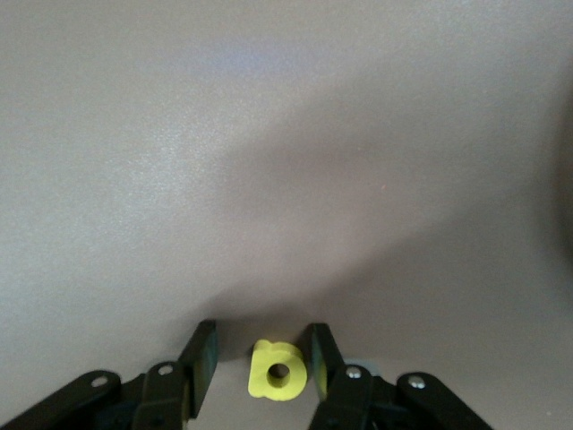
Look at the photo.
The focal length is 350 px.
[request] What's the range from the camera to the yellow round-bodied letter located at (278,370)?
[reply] roughly 15.6 centimeters
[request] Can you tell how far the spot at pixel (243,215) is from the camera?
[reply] roughly 14.6 centimeters
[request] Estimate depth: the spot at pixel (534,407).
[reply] roughly 15.5 centimeters
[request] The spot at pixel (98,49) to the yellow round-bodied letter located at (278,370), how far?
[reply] roughly 15.6 centimeters
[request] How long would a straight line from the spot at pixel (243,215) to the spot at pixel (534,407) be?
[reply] roughly 15.6 centimeters
